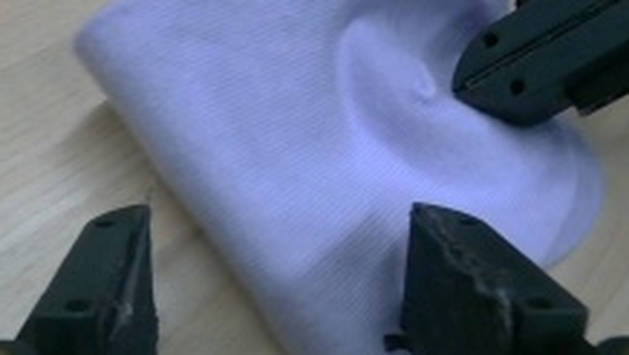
Give an estimate of the distance between the point at 359,27 and the point at 385,240. (Unit: centimetres)
Just about 4.8 cm.
Tell me the distance between the camera and the point at 520,301. (Unit: centimetres)
Depth: 6.9 cm.
Quick one: how much further out is the point at 584,212 than the point at 324,243? (Unit: centimetres)
Roughly 4.6 cm farther from the camera.
